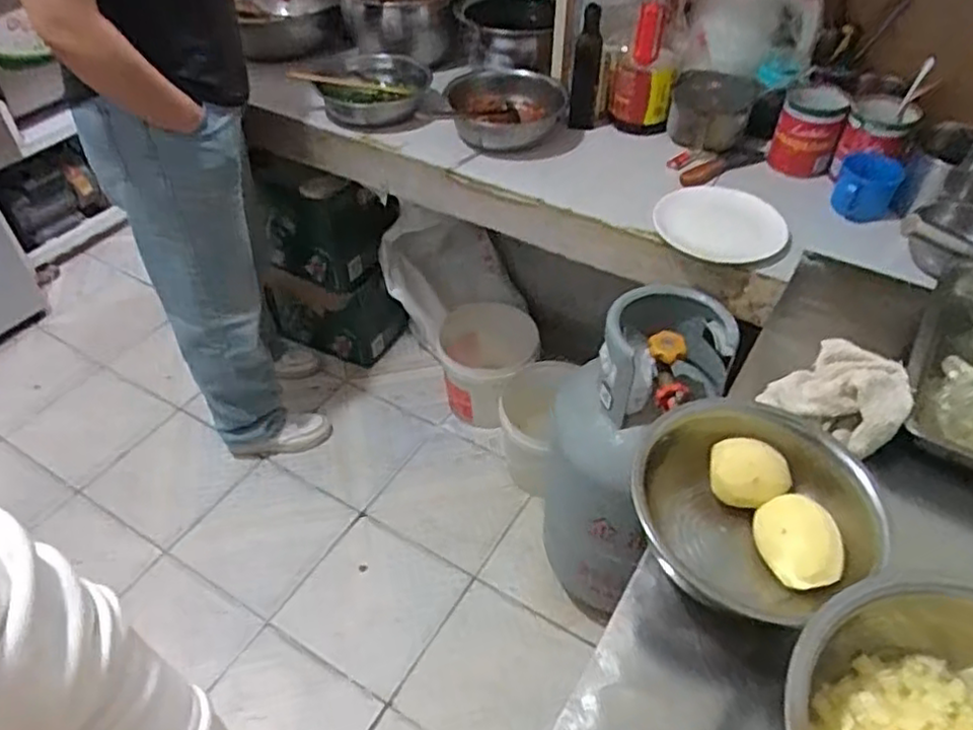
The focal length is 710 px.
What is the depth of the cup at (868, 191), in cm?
110.9
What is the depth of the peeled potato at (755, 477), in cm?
68.0
